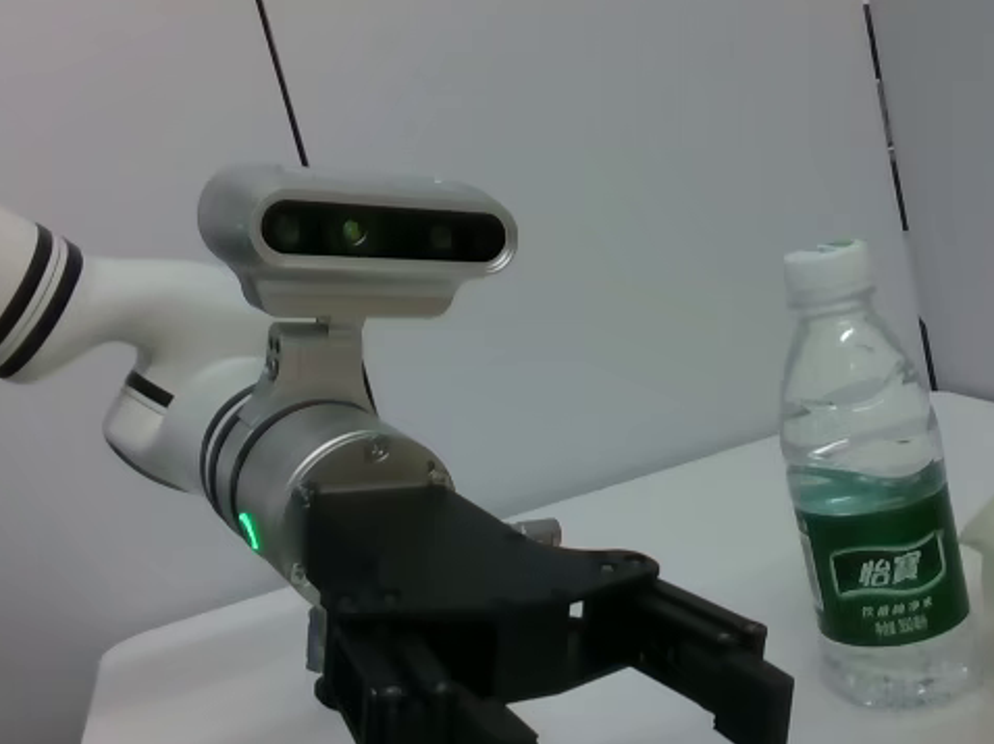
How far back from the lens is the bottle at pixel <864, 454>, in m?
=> 0.463 metres, roughly.
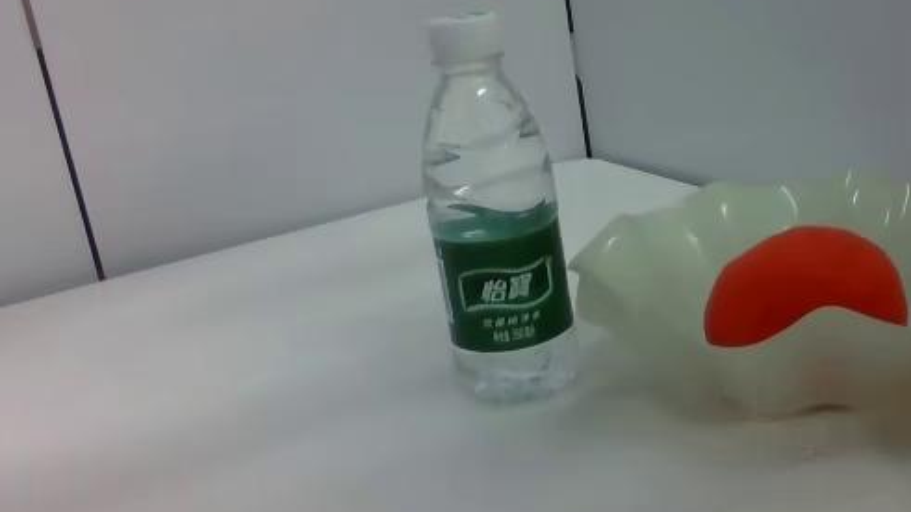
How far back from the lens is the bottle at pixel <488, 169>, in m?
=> 0.494 metres, roughly.
